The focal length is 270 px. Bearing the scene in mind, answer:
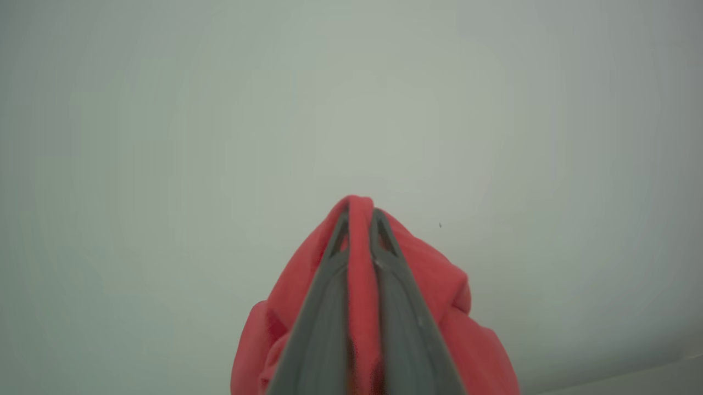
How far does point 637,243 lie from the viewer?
47.9 cm

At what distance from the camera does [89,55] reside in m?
0.39

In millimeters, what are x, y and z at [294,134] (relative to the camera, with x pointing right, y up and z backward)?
(-91, 116, -419)

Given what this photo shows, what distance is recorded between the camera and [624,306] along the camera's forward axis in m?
0.51

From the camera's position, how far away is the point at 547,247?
471 millimetres

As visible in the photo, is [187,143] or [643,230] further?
[643,230]

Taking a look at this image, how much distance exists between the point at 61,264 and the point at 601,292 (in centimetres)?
99.5

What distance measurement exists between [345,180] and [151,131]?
31.6 cm

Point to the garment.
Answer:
(428,285)

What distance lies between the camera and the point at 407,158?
432mm

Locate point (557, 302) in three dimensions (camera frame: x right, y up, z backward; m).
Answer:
(0.392, -0.181, -0.495)

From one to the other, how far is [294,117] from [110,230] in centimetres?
36.4

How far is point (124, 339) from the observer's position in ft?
1.54

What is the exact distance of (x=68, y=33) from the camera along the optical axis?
38.6 cm

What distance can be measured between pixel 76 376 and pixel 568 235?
0.97 meters

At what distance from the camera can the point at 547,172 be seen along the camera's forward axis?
17.50 inches

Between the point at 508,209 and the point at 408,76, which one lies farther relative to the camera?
the point at 508,209
